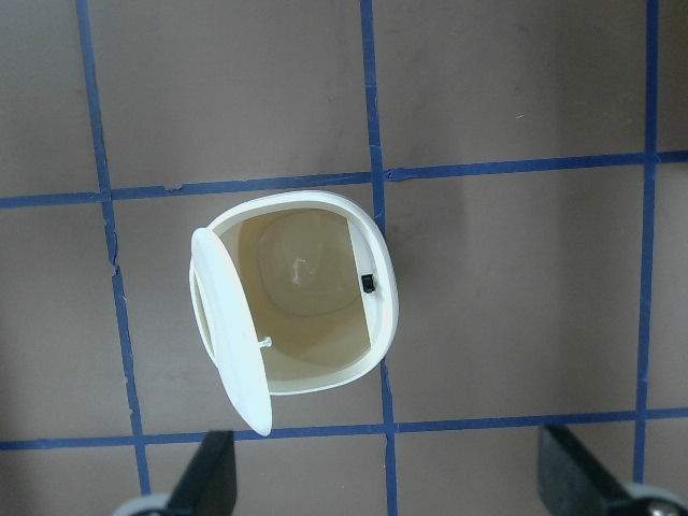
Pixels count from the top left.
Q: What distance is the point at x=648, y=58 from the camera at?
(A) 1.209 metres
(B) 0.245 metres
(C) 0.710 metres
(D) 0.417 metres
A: (D) 0.417 metres
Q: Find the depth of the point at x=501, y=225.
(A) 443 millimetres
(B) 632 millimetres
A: (A) 443 millimetres
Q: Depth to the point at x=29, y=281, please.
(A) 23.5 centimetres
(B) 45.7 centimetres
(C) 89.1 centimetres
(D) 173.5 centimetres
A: (B) 45.7 centimetres
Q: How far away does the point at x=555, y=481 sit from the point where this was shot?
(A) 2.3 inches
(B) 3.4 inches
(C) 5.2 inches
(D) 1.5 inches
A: (C) 5.2 inches
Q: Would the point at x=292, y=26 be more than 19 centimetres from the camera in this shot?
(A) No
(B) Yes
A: (B) Yes
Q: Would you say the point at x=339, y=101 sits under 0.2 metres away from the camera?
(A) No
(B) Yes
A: (A) No
